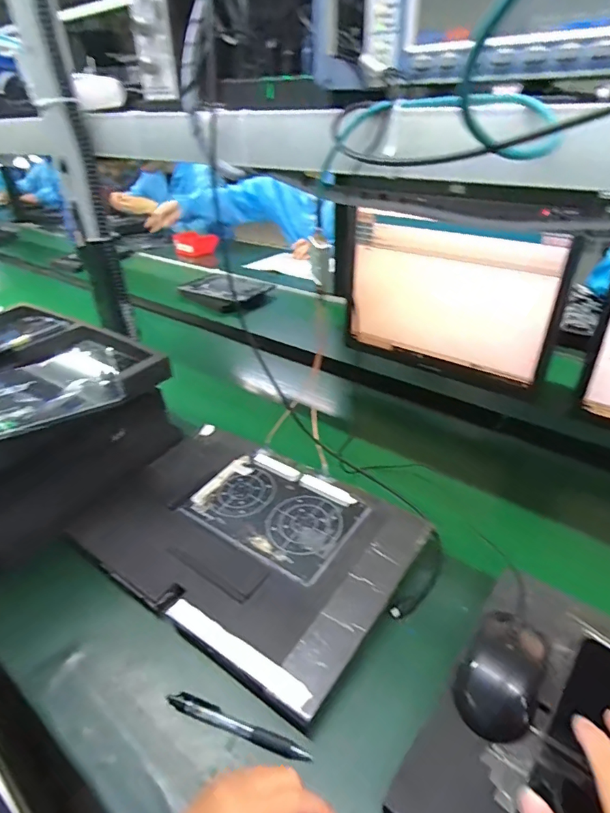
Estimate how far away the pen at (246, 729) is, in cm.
42.0
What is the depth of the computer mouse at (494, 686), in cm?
41.2
